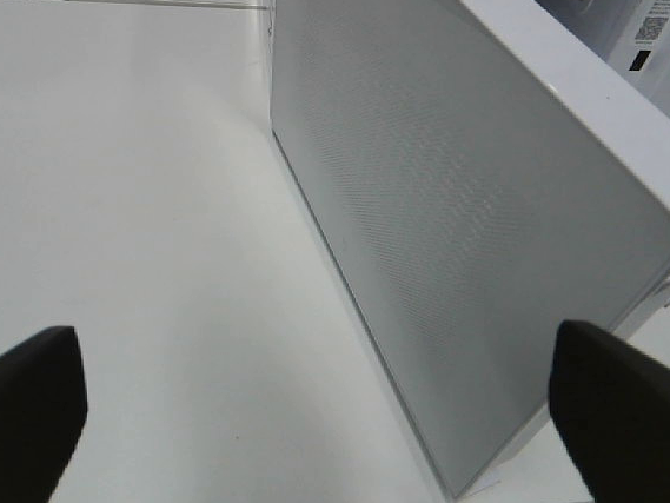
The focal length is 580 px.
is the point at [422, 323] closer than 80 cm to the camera Yep.
